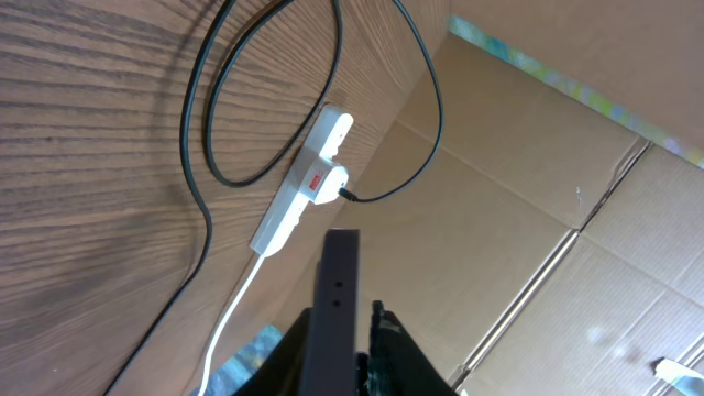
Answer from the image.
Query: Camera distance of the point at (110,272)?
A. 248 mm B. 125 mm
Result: A
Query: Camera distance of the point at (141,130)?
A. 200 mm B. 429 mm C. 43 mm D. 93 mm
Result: A
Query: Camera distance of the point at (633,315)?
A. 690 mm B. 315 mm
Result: A
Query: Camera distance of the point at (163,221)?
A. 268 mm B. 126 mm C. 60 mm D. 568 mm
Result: A
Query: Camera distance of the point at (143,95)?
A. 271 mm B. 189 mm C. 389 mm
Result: B
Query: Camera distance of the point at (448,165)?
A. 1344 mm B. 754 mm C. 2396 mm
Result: B
